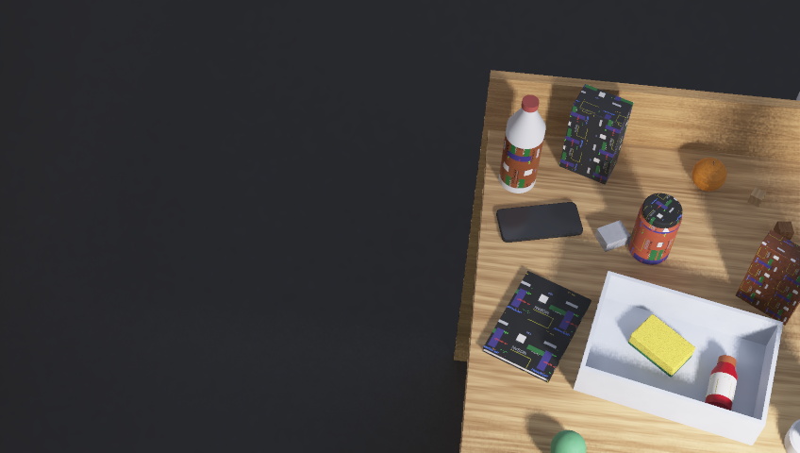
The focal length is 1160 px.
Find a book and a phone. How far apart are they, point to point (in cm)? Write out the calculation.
Book: pixel (537, 327), depth ≈ 198.6 cm
Phone: pixel (539, 222), depth ≈ 211.9 cm
Offset in the image plane ≈ 18.1 cm
Depth offset = 211.9 − 198.6 = 13.3 cm
Straight-line distance = √(offset in the image plane² + depth offset²) = √(18.1² + 13.3²) = 22.5 cm
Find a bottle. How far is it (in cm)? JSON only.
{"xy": [723, 383], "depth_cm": 189.3}
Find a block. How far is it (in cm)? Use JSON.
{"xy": [784, 229], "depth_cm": 210.1}
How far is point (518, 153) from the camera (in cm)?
207.3
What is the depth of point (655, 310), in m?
2.014
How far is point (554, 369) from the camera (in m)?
1.940
